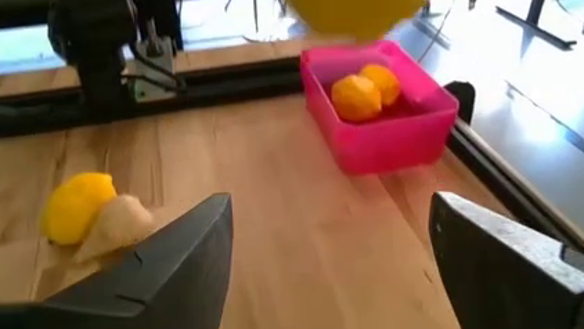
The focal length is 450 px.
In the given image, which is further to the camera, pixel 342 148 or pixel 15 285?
pixel 342 148

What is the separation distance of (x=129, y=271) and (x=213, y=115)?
50.4cm

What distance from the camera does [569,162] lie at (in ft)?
6.128

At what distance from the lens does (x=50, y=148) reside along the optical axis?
1.670 feet

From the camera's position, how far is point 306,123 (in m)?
0.541

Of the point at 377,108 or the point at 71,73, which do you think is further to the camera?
the point at 71,73

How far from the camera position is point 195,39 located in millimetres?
2758

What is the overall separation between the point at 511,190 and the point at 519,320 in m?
0.381

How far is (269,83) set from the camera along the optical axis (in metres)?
0.587

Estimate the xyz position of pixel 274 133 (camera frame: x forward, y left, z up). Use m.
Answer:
(0.526, 0.020, 0.037)

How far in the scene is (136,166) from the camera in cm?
48.1

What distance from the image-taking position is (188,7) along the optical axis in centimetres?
321.2

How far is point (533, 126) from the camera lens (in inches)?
82.09

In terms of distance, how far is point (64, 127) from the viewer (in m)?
0.540

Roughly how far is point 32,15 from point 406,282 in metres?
0.764

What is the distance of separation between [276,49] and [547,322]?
0.693m

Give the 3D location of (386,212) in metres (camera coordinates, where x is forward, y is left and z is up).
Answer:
(0.420, -0.088, -0.044)

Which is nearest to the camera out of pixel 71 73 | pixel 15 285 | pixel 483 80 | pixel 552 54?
pixel 15 285

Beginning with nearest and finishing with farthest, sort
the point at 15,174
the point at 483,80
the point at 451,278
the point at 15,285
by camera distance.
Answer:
the point at 451,278, the point at 15,285, the point at 15,174, the point at 483,80

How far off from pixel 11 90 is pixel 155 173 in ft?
1.000

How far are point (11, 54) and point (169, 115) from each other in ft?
6.653

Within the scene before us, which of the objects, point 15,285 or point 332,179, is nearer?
point 15,285

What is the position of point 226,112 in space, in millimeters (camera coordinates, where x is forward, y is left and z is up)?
(565, 82, 66)
